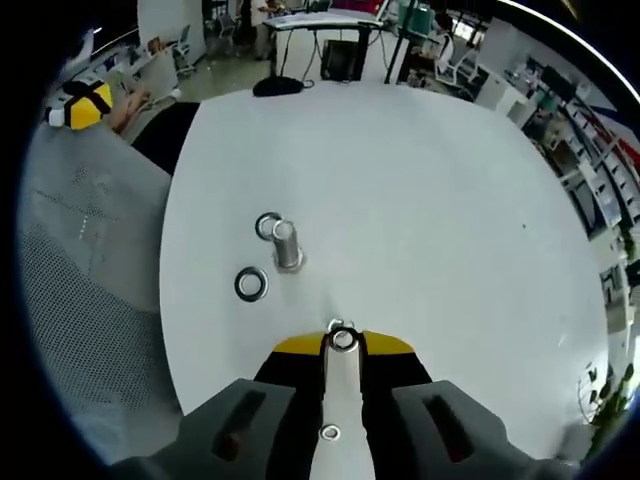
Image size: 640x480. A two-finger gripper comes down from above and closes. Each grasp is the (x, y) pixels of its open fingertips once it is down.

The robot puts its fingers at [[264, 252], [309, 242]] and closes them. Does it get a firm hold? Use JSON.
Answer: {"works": true}

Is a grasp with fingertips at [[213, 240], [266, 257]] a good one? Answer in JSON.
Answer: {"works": false, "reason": "finger_hits_object"}

